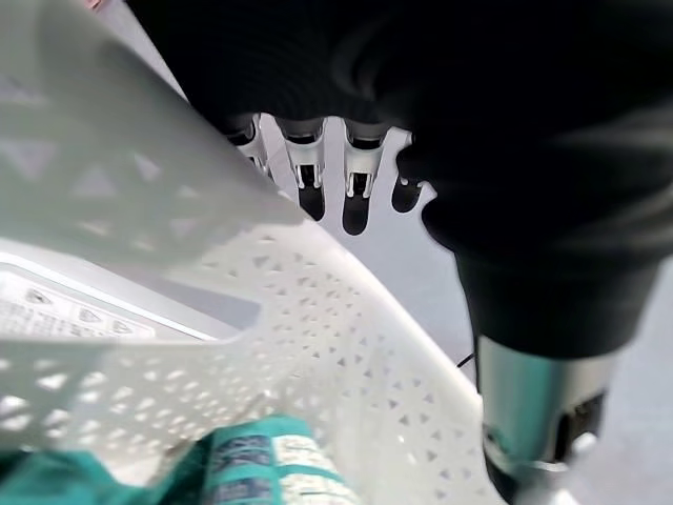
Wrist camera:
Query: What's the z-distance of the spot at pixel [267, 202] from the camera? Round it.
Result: It's about 4 inches away.
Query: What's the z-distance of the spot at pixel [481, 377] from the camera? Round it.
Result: It's about 3 inches away.
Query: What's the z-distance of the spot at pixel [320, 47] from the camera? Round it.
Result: It's about 2 inches away.
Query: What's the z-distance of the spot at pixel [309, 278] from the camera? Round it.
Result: It's about 5 inches away.
